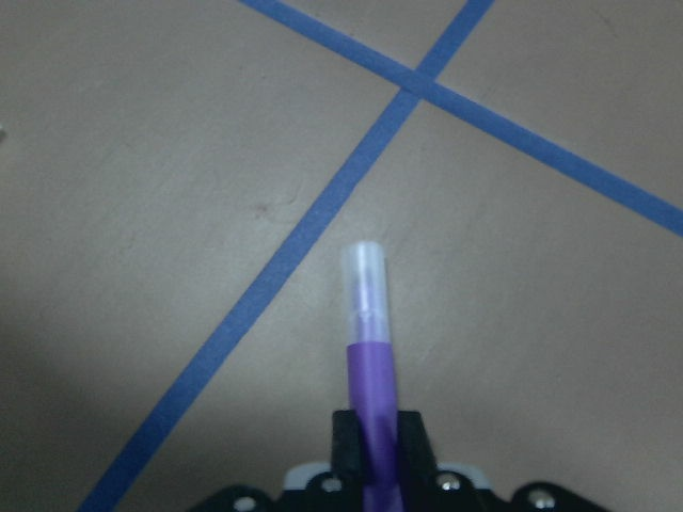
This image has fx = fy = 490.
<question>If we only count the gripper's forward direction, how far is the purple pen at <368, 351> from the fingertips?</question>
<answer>Still 0.9 centimetres.</answer>
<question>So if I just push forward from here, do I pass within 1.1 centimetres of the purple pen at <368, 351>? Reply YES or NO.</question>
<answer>NO</answer>
